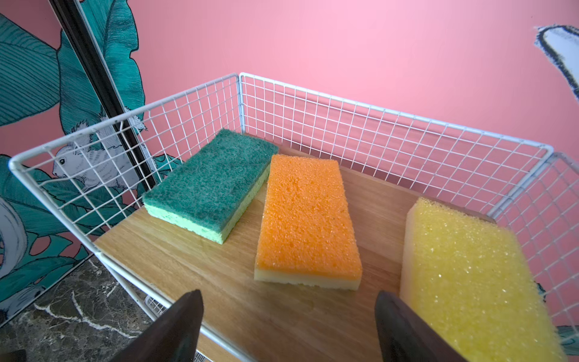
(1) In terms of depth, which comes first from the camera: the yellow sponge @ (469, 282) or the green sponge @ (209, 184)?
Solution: yellow sponge
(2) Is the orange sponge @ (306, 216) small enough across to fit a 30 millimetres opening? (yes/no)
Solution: no
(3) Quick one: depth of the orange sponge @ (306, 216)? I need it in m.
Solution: 0.152
